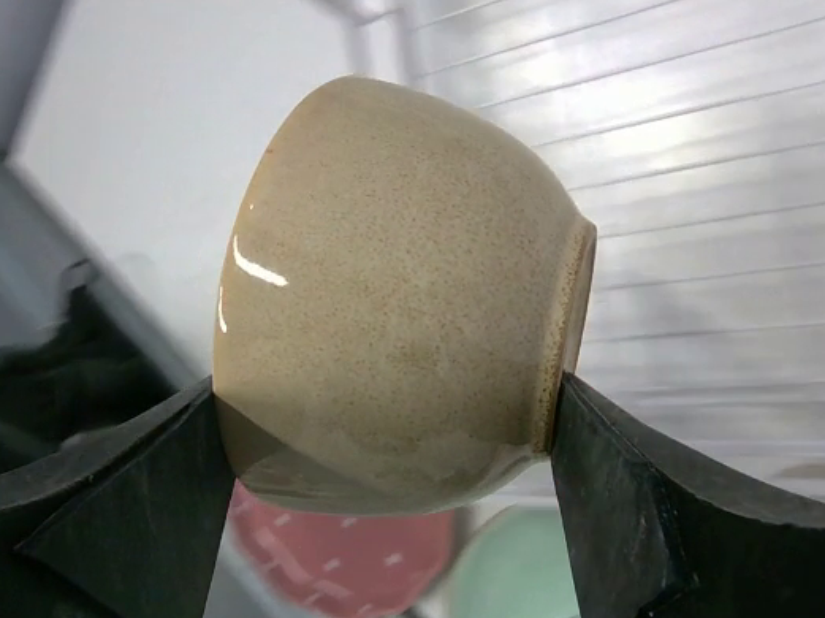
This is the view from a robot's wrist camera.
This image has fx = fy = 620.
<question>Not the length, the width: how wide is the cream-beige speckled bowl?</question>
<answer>~7.3 cm</answer>
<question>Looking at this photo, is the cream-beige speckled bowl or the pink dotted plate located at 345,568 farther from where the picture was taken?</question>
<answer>The pink dotted plate</answer>
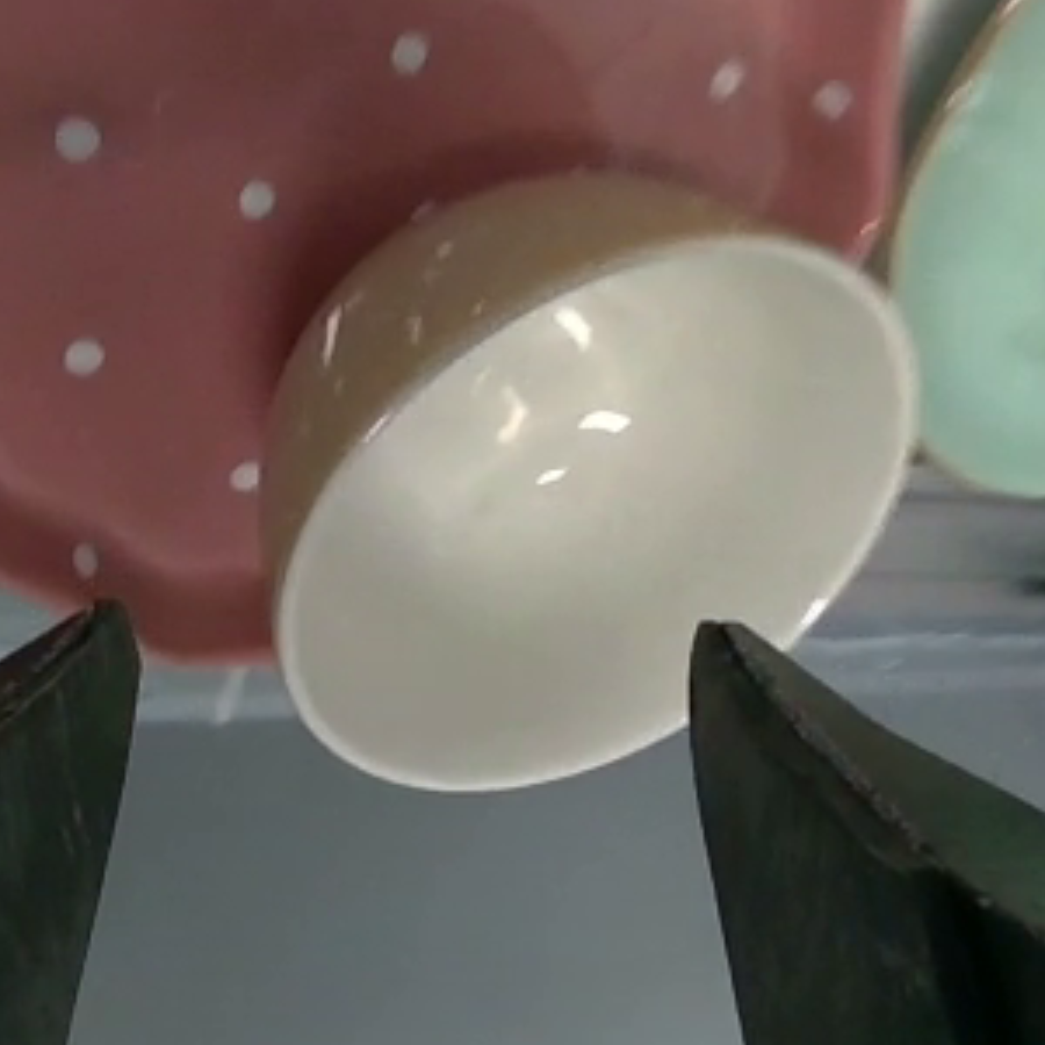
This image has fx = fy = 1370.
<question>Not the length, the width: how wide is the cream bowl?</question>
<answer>~11.2 cm</answer>
